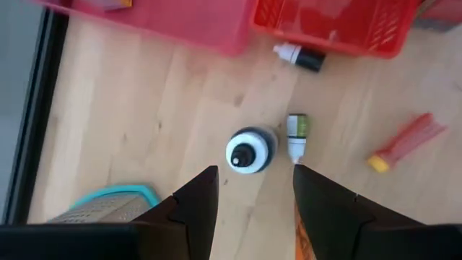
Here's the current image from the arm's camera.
| Up/down (gripper camera) from the gripper axis to the red basket tray at [356, 27] | up |
| the red basket tray at [356, 27] left-right offset from the jaws (m) | 0.107 right |
| the red basket tray at [356, 27] depth along approach from fingertips (m) | 0.143 |
